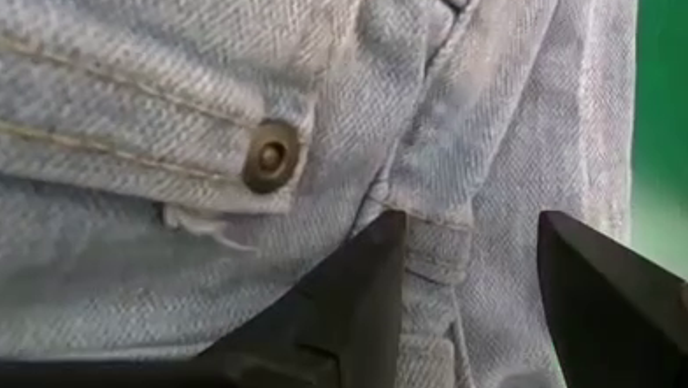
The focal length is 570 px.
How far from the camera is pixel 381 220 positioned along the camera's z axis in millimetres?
101

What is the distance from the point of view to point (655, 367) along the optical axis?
6.3 cm

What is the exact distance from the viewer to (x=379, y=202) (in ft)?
0.39

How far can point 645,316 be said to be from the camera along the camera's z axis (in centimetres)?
6.5

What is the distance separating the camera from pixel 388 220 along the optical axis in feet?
0.33

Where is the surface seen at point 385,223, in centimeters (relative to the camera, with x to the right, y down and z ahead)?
(0.7, 0.5, 10.0)

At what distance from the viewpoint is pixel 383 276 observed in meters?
0.08

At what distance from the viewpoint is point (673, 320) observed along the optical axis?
6.3 centimetres

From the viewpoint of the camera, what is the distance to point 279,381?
1.68 inches
